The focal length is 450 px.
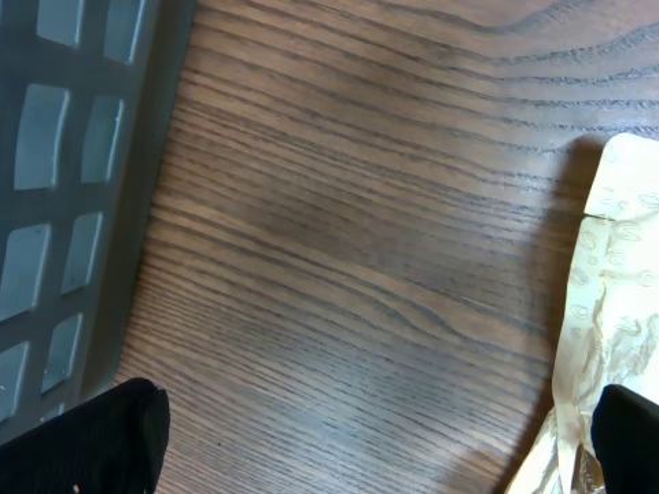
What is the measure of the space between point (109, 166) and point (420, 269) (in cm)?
11.2

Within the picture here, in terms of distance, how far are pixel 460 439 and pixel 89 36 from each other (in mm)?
185

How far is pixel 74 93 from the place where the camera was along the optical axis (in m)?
0.12

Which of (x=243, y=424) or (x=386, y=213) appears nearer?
(x=386, y=213)

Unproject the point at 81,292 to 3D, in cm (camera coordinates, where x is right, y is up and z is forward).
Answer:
(-8.0, -1.5, 15.3)

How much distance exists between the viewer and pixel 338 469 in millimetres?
195

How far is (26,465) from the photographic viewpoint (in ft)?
0.22

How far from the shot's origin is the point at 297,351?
0.19 m

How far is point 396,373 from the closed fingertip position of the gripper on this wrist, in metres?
0.09

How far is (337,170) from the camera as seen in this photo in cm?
17.4

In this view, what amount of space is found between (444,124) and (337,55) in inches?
1.87

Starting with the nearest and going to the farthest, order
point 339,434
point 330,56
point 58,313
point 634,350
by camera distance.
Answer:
point 634,350 < point 58,313 < point 330,56 < point 339,434

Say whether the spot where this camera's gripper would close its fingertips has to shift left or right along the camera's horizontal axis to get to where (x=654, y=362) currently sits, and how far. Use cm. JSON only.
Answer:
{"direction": "right", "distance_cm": 8.2}

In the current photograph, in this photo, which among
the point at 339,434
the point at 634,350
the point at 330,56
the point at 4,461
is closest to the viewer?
the point at 4,461

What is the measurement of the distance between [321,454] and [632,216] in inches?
6.10

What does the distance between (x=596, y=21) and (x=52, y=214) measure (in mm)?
178

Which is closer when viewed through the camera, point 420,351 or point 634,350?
point 634,350

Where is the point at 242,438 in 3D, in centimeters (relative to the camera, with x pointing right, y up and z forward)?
(-3.9, -8.7, 20.6)

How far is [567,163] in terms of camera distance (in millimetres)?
151

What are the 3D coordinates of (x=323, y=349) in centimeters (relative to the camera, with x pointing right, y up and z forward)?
(-0.2, -4.3, 18.7)

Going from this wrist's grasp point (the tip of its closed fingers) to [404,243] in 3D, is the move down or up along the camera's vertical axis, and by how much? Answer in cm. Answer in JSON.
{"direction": "up", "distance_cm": 3.5}

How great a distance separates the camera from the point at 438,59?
15.7cm

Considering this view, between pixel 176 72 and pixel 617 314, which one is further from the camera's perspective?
pixel 176 72

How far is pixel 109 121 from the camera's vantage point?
138 millimetres

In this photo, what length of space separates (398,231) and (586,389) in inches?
3.28

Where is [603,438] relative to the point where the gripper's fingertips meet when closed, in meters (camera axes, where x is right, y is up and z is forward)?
(0.048, -0.006, -0.008)

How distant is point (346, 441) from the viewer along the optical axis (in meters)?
0.19
